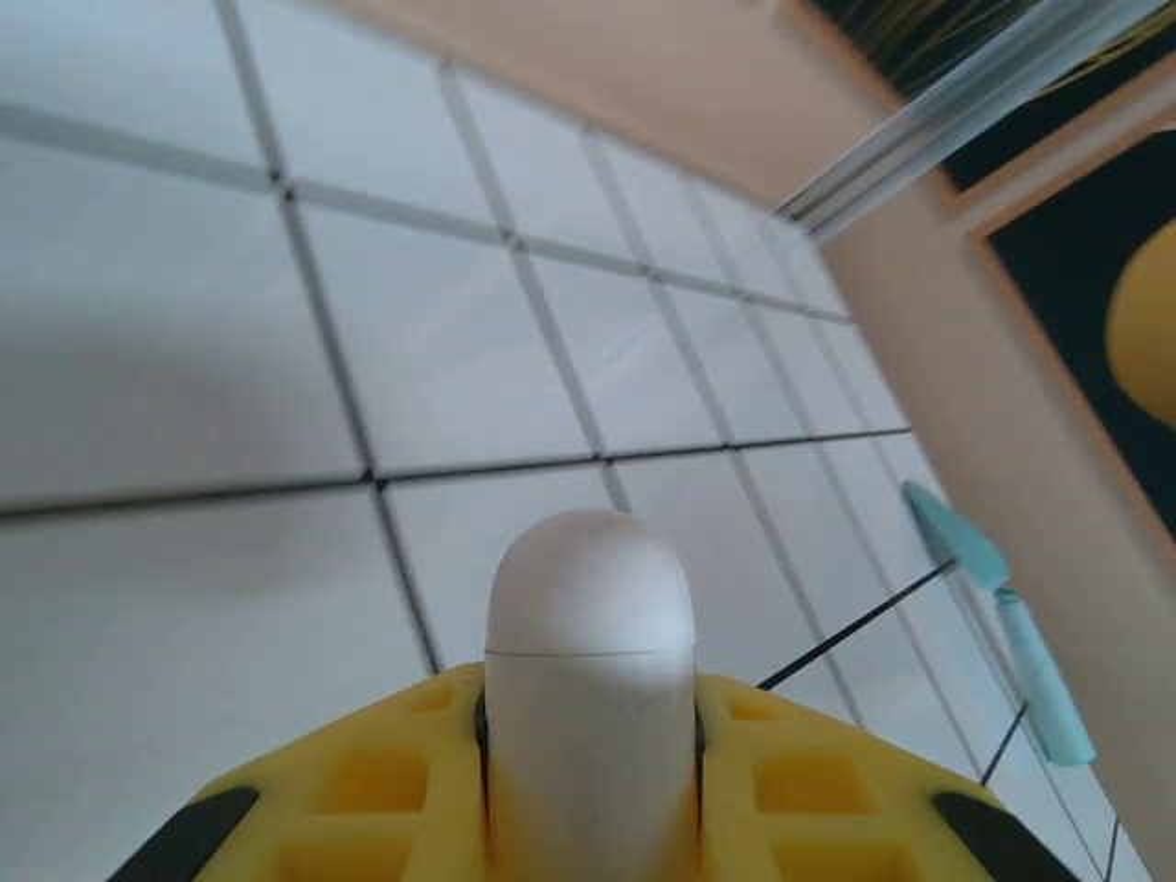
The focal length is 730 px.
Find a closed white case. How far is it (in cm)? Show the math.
Location: (588, 671)
Endpoints: (486, 697), (694, 694)
Span in pixels = √((694 − 486)² + (697 − 694)²) = 208 px
Actual span ≈ 2.0 cm
Depth = focal length × actual span ÷ span in pixels = 730 × 2.0 ÷ 208 = 7.0 cm
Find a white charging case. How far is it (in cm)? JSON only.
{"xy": [588, 616], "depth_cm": 6.7}
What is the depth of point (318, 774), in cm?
6.6
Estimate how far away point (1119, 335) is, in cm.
53.9
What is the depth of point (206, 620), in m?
0.152
